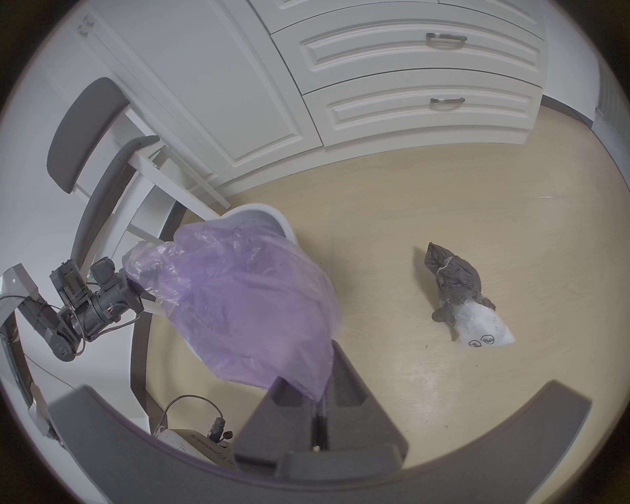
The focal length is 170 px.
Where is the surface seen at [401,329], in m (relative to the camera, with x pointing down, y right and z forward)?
(0.155, 0.175, 0.301)

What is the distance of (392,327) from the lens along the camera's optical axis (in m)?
0.310

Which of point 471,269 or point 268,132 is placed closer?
point 471,269

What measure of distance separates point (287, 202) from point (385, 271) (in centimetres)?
39.5

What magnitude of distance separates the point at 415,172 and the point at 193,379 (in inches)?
39.26

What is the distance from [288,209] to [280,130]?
25.6cm

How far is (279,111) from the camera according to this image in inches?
15.49

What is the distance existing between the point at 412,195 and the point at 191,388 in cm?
94.7

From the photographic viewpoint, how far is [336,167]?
561mm

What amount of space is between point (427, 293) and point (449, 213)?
0.699 feet

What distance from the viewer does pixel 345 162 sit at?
0.556 meters

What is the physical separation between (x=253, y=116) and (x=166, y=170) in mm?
471

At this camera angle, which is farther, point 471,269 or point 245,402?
point 245,402

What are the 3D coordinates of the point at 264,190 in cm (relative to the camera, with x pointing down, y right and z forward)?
(-25.6, -20.8, 66.3)

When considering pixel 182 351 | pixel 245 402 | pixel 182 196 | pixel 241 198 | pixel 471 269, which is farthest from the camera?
pixel 241 198

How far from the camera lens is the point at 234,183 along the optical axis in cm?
67.8

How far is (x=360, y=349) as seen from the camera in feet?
1.037

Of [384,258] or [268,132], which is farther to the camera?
[268,132]

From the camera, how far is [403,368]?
26.8 centimetres

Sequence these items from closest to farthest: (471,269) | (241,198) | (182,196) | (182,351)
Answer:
(471,269) → (182,196) → (182,351) → (241,198)

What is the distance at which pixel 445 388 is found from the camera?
218mm

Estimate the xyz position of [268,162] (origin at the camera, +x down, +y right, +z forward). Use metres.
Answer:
(-0.333, -0.169, 0.572)

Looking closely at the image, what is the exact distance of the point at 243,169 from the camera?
59.6 centimetres
